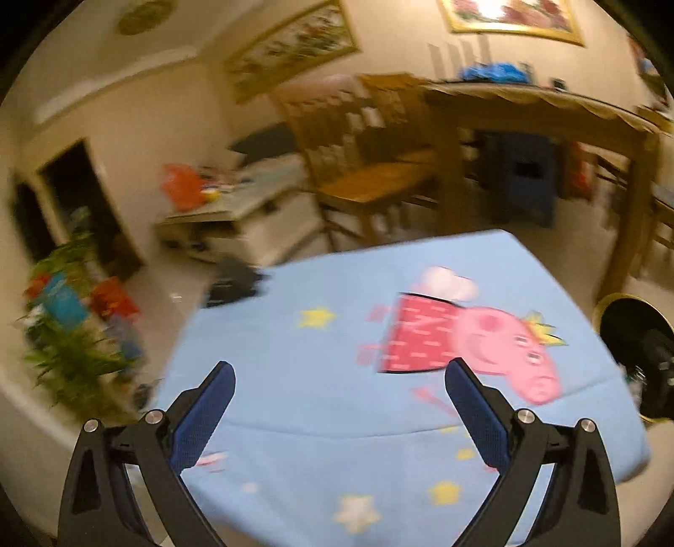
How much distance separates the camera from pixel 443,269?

37.4 cm

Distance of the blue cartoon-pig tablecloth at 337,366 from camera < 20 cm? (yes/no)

no

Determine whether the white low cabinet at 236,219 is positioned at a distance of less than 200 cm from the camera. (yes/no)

yes

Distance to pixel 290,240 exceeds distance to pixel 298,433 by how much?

129.2 cm

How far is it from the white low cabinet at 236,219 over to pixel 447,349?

129.6 cm

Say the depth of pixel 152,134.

219.2 cm

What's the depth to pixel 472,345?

26.4 cm

